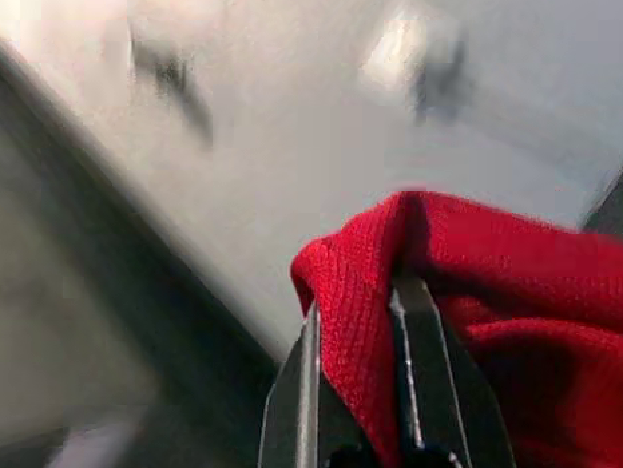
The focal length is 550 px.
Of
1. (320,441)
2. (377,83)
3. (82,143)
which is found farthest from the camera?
(82,143)

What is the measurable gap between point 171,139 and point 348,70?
8.72 inches

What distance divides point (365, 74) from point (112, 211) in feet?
1.088

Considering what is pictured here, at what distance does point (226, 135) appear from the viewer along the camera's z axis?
0.584m

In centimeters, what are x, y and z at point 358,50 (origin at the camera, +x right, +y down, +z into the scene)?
(4.6, -17.8, 52.0)

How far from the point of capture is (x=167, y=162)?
0.617 metres

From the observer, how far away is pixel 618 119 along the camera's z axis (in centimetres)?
43.2

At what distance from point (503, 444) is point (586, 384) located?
32 millimetres

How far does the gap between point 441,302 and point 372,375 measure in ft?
0.110

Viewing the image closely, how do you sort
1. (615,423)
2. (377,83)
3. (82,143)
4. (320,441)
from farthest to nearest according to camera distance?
(82,143), (377,83), (615,423), (320,441)

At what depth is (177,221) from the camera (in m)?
0.610

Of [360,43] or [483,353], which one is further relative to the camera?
[360,43]

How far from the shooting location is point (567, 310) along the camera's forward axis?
0.095m

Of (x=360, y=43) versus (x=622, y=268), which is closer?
(x=622, y=268)

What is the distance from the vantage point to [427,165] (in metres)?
0.487

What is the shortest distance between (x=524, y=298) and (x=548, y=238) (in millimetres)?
14

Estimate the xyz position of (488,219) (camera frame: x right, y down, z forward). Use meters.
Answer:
(0.034, -0.003, 0.107)

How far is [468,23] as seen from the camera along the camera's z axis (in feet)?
1.573

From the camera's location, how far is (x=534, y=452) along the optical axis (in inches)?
3.53

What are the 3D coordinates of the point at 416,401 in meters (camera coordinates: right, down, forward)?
(0.013, 0.021, 0.068)

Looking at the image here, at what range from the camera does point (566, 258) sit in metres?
0.099

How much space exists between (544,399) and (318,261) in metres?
0.044
